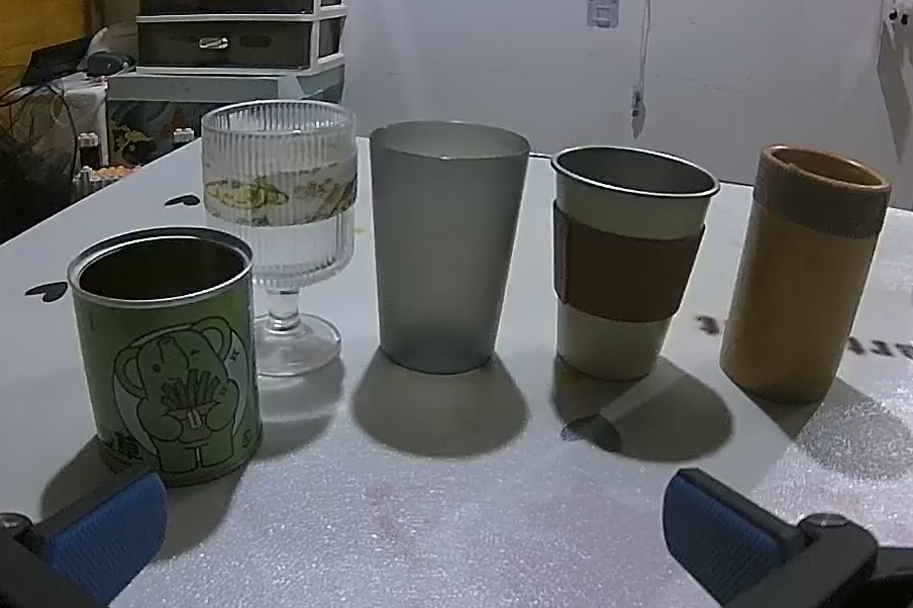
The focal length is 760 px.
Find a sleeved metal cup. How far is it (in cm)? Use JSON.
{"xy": [629, 260], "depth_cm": 33.8}
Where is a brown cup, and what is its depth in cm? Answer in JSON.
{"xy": [806, 270], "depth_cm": 32.7}
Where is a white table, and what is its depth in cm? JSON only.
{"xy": [437, 532], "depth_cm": 27.1}
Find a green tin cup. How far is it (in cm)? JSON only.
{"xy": [170, 361], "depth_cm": 26.3}
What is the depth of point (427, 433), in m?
0.329
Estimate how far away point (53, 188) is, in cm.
98.8
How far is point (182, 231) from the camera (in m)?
0.311
